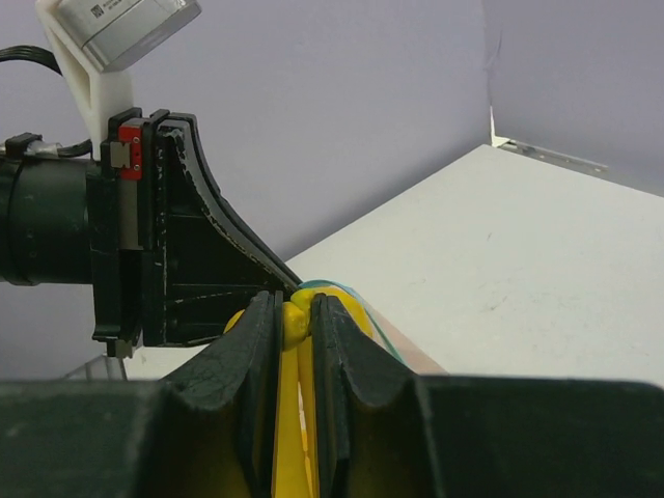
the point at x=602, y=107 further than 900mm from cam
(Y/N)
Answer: N
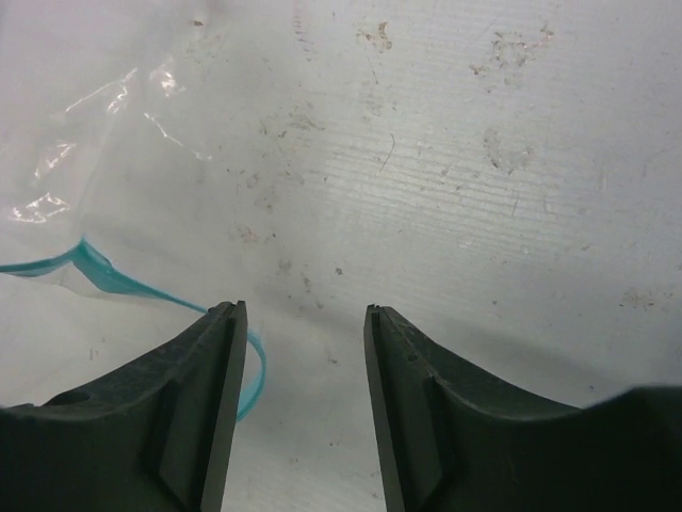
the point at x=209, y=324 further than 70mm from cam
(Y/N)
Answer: Y
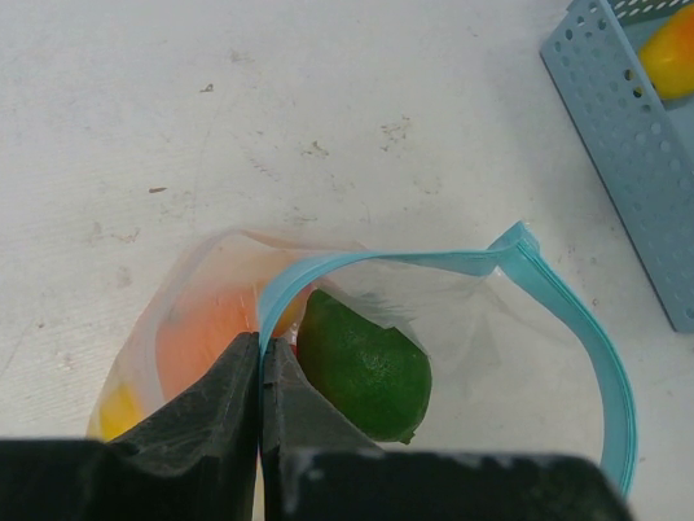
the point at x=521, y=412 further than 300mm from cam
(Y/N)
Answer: Y
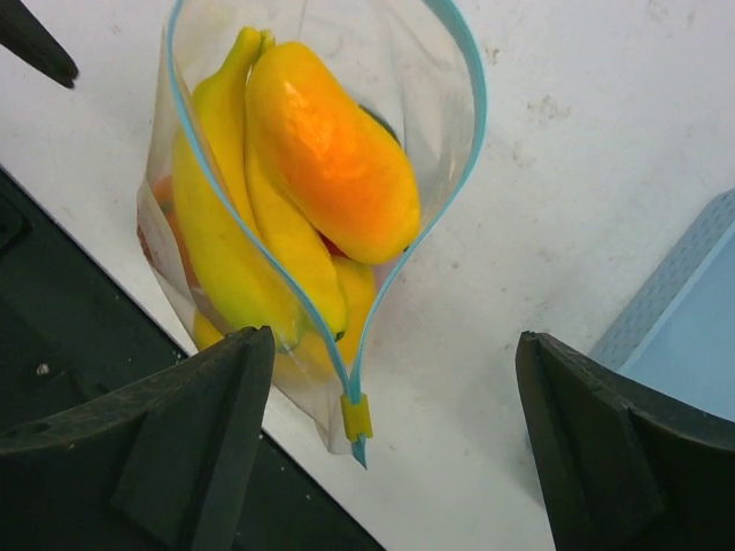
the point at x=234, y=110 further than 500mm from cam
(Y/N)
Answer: N
